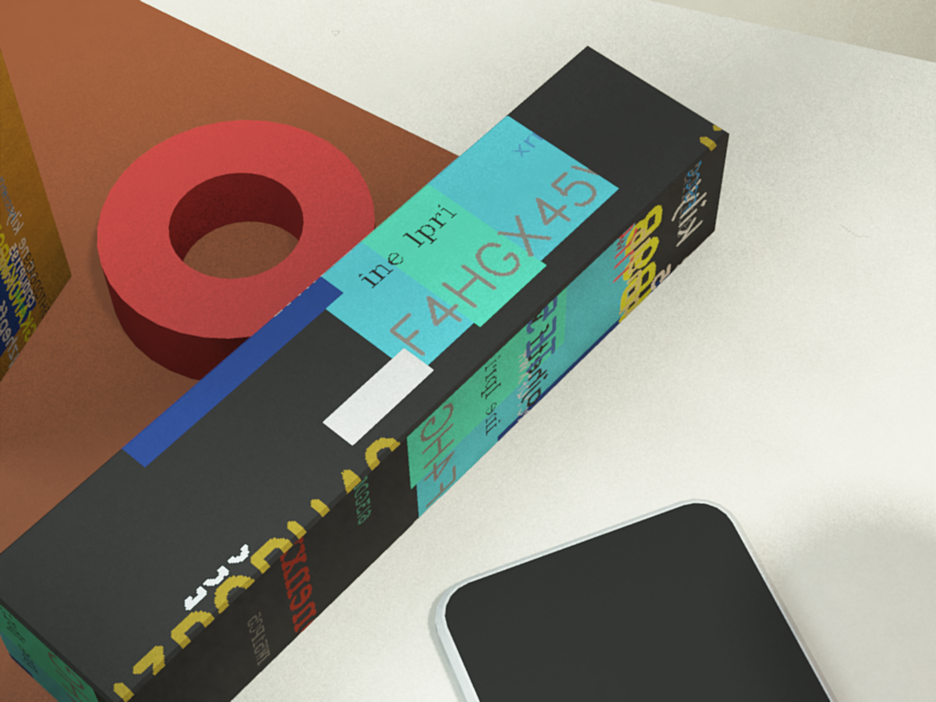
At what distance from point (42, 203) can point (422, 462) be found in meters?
0.110

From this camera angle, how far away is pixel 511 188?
16.75 inches

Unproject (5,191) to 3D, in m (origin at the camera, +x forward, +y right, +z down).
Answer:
(0.416, -0.102, -0.035)

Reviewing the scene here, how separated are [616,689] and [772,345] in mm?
101

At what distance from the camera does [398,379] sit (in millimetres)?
396

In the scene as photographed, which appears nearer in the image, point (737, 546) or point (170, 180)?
point (737, 546)

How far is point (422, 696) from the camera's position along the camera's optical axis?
39.7cm

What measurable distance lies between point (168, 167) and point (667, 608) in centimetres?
16.2

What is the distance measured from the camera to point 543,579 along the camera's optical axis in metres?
0.403

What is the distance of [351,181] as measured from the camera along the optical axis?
0.452 meters

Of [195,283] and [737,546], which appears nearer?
[737,546]

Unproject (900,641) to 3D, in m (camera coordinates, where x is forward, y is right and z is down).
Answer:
(0.403, 0.093, 0.062)

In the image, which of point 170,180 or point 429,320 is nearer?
point 429,320

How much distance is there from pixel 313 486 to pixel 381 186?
117mm

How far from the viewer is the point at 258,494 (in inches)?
15.00

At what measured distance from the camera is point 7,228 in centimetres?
42.2

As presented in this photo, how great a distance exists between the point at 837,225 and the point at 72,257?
0.622ft

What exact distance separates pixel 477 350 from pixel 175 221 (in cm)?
9.4

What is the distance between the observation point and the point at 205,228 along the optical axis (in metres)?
0.466

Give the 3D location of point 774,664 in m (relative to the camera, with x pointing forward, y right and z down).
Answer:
(0.391, 0.064, 0.065)

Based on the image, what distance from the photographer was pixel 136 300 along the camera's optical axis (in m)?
0.433
